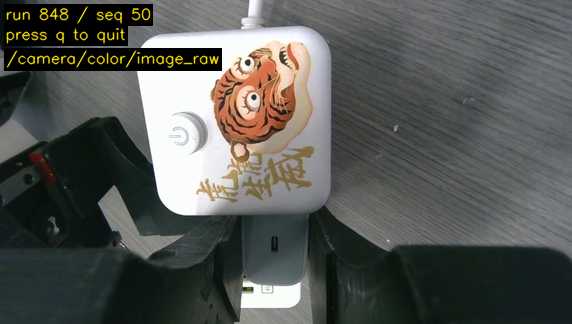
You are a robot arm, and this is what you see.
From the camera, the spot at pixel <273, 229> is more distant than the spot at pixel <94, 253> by 8 cm.
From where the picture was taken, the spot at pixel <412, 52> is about 14 cm away.
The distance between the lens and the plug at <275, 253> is 12 cm.
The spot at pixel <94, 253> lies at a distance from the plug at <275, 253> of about 9 cm.
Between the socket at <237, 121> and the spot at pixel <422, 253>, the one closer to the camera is the spot at pixel <422, 253>.
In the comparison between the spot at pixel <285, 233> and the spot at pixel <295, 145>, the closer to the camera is the spot at pixel <295, 145>.
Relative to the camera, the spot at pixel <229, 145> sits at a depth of 9 cm.
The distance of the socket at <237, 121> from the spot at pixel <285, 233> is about 5 cm.
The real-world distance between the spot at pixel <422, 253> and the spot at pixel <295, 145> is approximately 6 cm.
